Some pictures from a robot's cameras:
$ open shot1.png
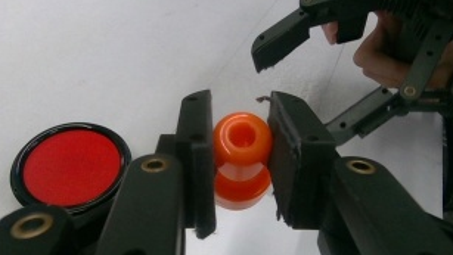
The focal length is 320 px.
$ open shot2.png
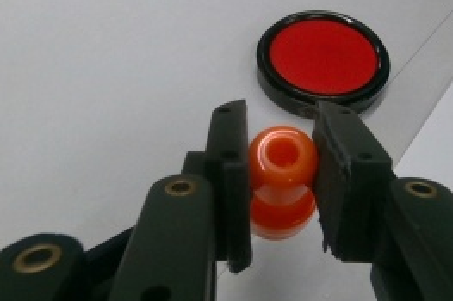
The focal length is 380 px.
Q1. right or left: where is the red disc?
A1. right

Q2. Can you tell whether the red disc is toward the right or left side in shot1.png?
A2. left

